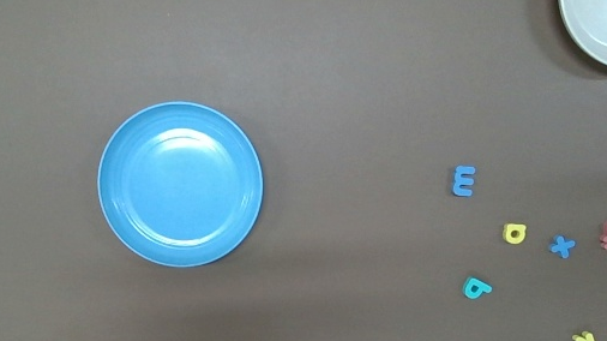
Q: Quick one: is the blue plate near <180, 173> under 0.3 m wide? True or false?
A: true
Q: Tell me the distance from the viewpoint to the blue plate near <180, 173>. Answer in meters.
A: 0.572
